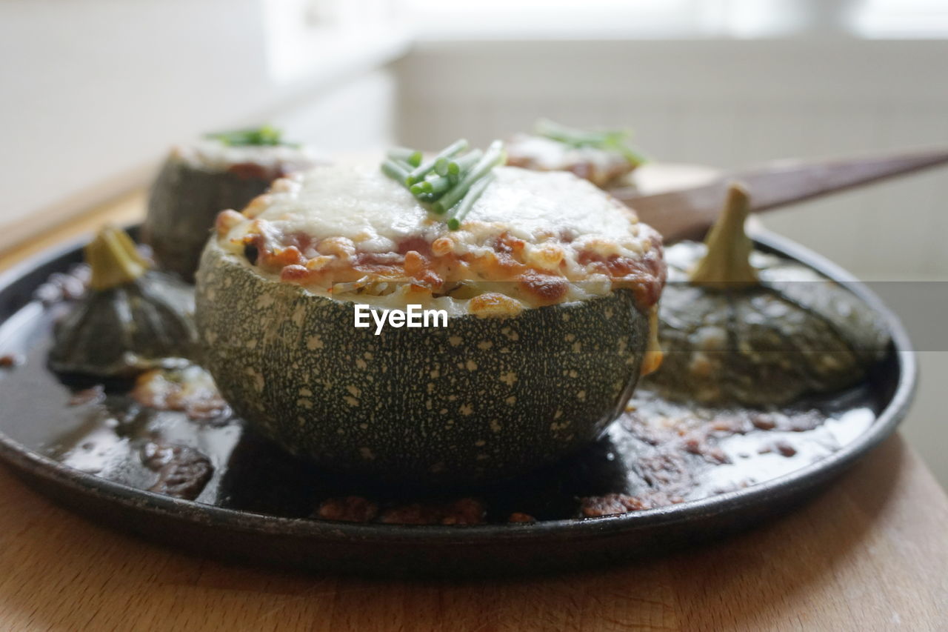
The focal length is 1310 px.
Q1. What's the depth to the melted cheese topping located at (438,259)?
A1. The melted cheese topping located at (438,259) is at a depth of 0.313 m.

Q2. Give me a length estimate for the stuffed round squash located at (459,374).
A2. The span of the stuffed round squash located at (459,374) along its longest direction is 0.109 m.

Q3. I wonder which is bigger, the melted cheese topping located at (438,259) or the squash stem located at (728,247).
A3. Setting the melted cheese topping located at (438,259) against the squash stem located at (728,247), the bigger one is the melted cheese topping.

